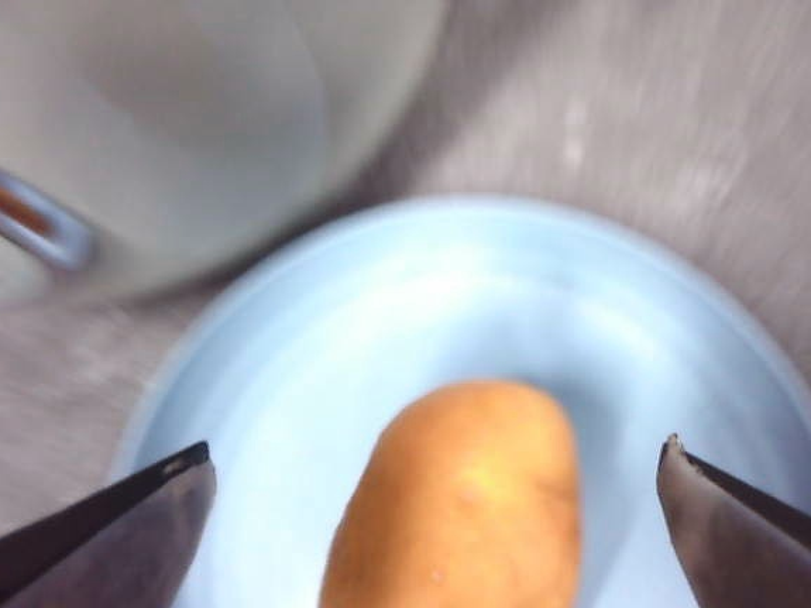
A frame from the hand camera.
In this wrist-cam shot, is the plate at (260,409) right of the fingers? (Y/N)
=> N
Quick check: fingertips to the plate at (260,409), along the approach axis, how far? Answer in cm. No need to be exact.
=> Estimated 7 centimetres.
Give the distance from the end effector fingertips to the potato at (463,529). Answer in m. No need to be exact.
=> Something like 0.02 metres.
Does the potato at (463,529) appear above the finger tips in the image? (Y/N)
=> N.
